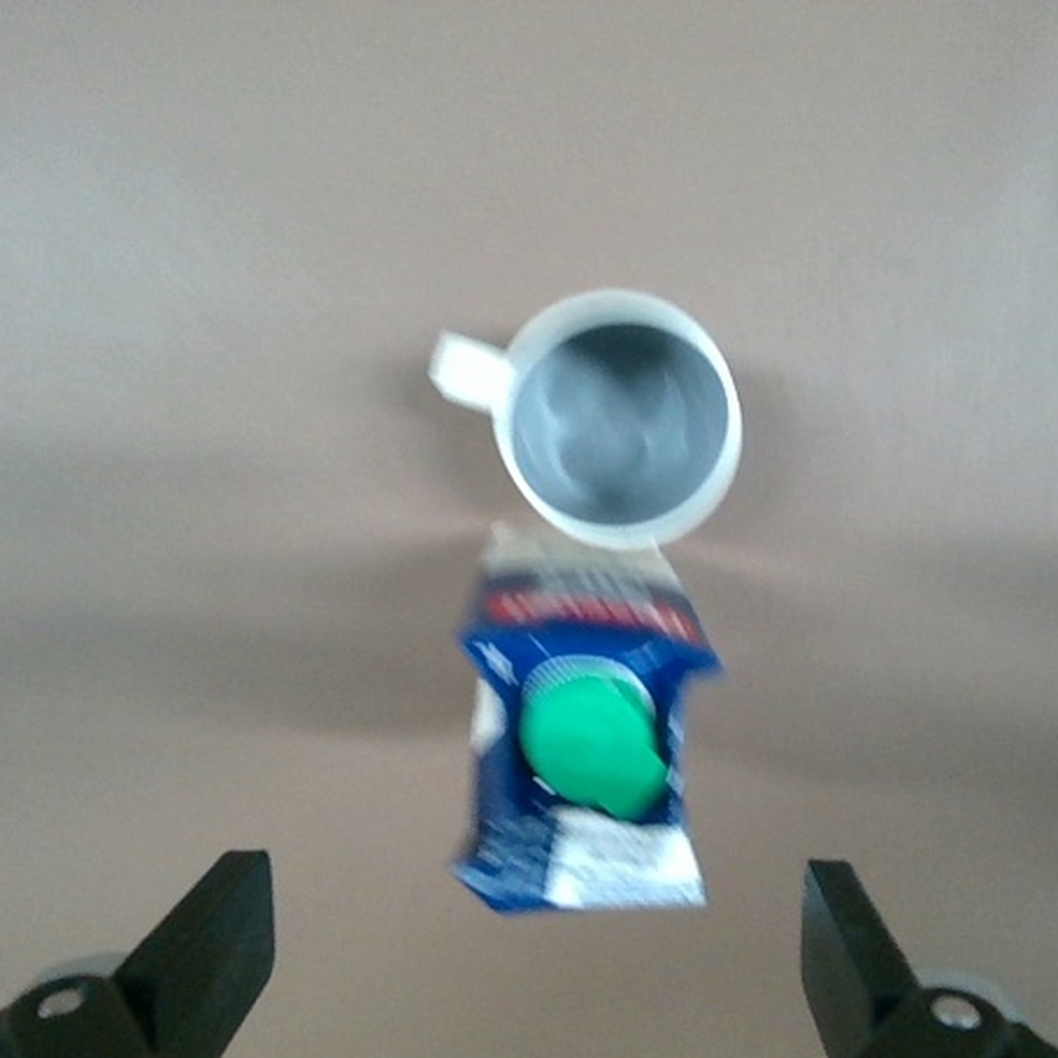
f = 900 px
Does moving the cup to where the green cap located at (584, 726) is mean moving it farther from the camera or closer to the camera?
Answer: closer
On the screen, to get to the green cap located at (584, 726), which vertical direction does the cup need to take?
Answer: down
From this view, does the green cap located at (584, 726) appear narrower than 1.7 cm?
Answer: no
